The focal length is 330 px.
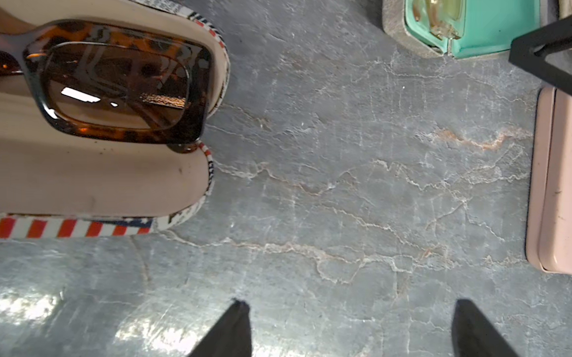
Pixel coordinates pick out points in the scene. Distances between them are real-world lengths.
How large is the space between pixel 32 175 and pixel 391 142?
0.194m

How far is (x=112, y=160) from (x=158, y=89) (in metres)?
0.035

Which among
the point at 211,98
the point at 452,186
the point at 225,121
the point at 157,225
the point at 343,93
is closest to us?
the point at 157,225

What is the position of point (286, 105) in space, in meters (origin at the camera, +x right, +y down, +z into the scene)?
(0.001, -0.043, 0.207)

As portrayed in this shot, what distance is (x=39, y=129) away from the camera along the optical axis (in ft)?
0.547

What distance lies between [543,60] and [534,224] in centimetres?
17.5

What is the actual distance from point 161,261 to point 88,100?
84 mm

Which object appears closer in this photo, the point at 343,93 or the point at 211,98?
the point at 211,98

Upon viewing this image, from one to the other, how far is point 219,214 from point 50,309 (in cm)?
8.0

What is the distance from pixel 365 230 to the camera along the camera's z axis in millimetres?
230

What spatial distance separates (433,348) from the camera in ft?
0.835

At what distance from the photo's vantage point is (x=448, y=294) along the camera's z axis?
0.256 meters

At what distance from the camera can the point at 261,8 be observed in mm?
199

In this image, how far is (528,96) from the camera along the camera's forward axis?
27.8cm

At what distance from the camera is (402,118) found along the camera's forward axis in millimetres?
235

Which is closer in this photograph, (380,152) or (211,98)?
(211,98)

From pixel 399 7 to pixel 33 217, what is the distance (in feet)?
0.673

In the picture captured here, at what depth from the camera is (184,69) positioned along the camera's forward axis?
15.6 cm

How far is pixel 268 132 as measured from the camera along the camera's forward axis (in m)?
0.205

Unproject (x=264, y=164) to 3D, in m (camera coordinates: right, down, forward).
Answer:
(-0.011, -0.009, 0.206)

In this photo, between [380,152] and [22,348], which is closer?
[22,348]

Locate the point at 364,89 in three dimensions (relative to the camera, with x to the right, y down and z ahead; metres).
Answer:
(0.055, -0.058, 0.223)

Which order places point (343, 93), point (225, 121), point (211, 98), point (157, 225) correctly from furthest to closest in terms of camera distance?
1. point (343, 93)
2. point (225, 121)
3. point (211, 98)
4. point (157, 225)
